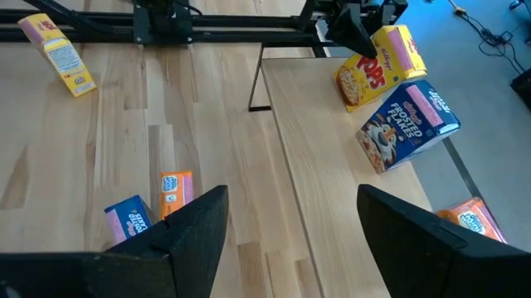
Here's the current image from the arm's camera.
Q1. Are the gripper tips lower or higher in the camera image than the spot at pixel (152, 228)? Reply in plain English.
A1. In the camera image, the gripper tips appear higher than the spot at pixel (152, 228).

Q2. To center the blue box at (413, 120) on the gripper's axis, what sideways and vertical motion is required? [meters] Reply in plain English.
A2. To center the blue box at (413, 120) on the tool axis, the gripper moves 0.156 m right and 0.023 m down.

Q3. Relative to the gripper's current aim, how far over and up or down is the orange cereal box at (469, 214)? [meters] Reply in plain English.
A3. Jog 0.174 m right and 0.089 m down.

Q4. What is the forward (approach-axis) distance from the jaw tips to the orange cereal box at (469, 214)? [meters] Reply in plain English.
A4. Looks like 0.116 m.

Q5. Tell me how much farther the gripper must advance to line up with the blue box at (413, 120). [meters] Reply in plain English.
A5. About 0.209 m, forward only.

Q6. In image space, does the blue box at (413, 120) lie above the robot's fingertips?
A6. Yes.

